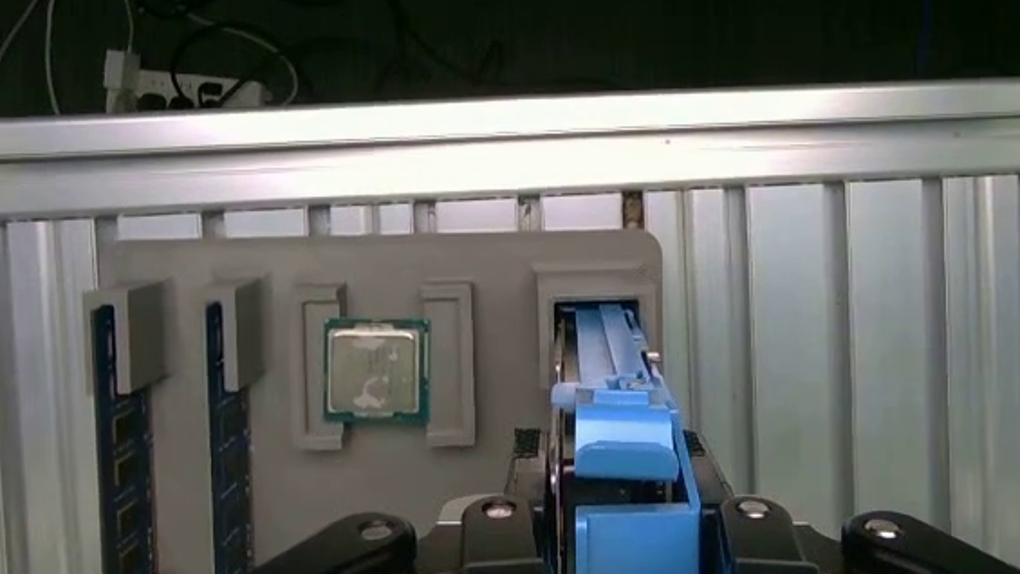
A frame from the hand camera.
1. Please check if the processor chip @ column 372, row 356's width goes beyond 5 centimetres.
no
